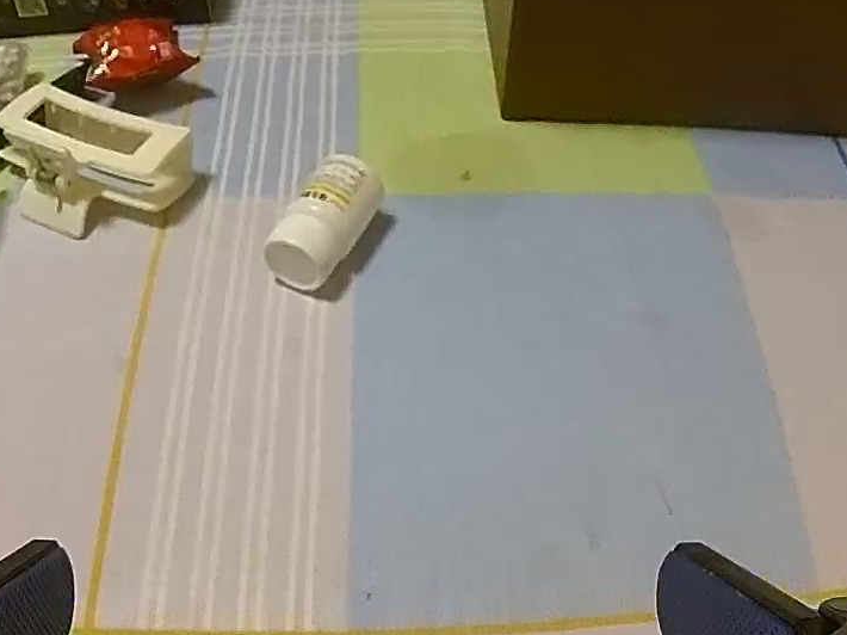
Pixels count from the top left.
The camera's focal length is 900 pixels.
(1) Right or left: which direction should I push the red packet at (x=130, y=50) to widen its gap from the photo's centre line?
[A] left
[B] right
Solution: [A]
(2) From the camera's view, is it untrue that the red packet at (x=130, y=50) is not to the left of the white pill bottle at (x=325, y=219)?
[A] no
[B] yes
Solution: [B]
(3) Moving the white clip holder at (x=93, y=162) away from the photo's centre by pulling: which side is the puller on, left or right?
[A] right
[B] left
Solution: [B]
